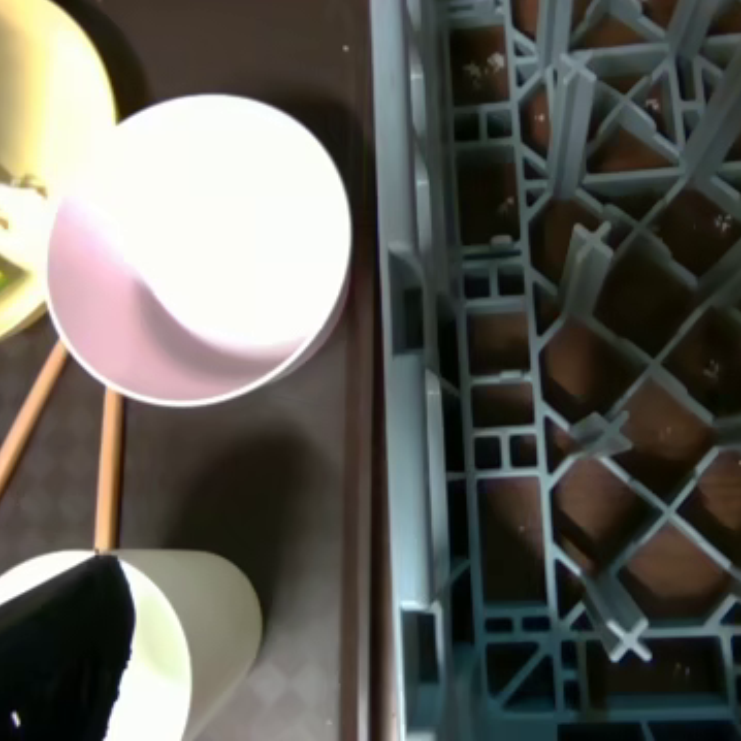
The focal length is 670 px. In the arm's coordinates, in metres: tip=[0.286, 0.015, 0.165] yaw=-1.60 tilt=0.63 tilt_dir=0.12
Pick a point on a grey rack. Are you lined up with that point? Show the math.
Grey rack: pixel (725, 308)
Where the gripper would land if lowered vertically: (495, 541)
Offset right in the image ≈ 0.088 m
Offset up in the image ≈ 0.087 m
Image right, in the arm's axes = (cos(yaw), sin(yaw)) = (cos(-1.60), sin(-1.60)) = (-0.029, -1.000)
Image up, in the arm's axes = (-sin(yaw), cos(yaw)) = (1.000, -0.029)
Move = offset right × image right + offset up × image up = 0.088 × (-0.029, -1.000) + 0.087 × (1.000, -0.029) = (0.084, -0.091) m
Target = tip + move = (0.286, 0.015) + (0.084, -0.091) = (0.370, -0.076) m
Distance to move = √(0.084² + (-0.091)²) = 0.124 m
Lined up (within 0.02 m)? 0.124 ≥ 0.02, so no
